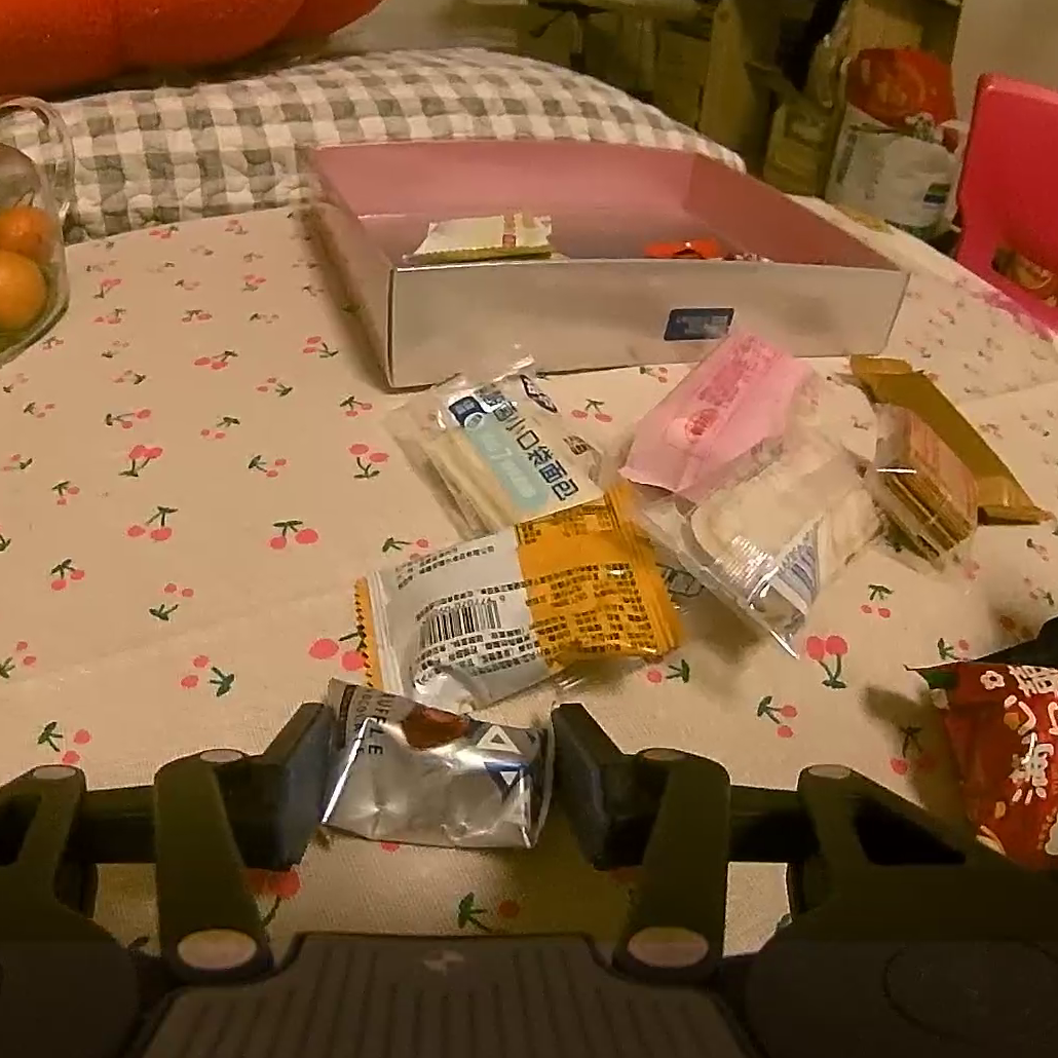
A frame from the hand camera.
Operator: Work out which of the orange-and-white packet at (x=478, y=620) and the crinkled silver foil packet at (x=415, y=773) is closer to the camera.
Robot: the crinkled silver foil packet
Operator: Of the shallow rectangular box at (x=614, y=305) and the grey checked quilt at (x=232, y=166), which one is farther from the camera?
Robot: the grey checked quilt
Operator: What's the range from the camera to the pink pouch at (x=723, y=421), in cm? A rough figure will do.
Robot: 22 centimetres
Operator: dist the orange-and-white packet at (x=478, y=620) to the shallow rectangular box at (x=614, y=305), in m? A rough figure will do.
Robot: 0.15 metres
